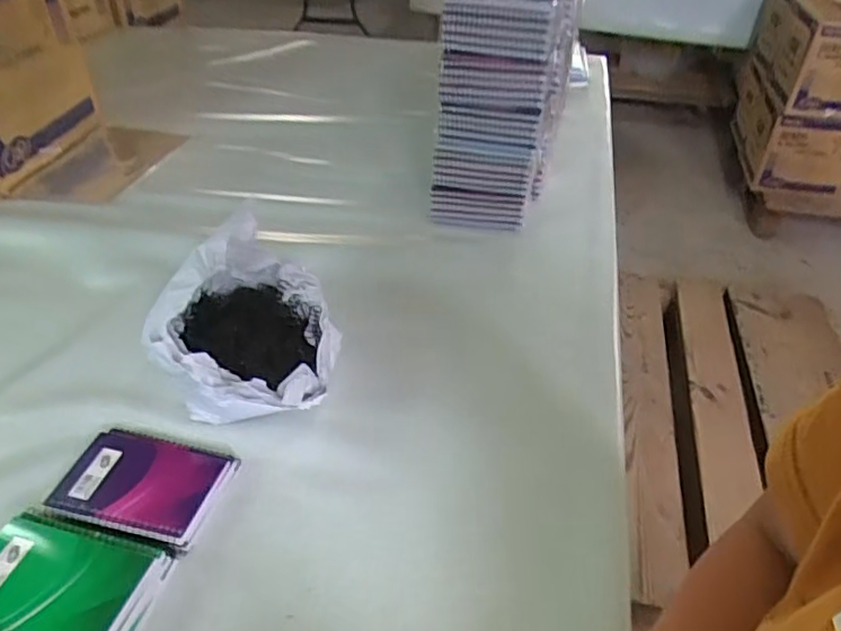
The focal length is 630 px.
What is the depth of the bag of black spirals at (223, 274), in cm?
64.2
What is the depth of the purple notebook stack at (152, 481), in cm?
54.7
